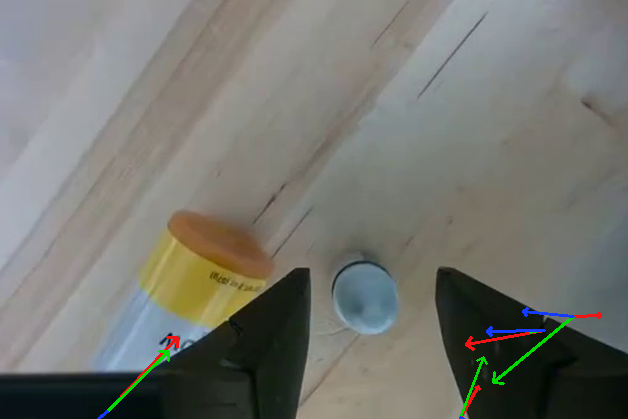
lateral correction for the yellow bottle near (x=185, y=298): left
